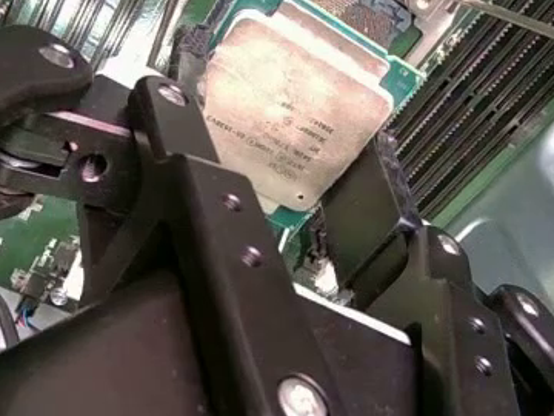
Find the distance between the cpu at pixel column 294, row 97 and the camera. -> 145 millimetres
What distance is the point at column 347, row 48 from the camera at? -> 142 millimetres
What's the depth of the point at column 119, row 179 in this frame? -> 110 millimetres
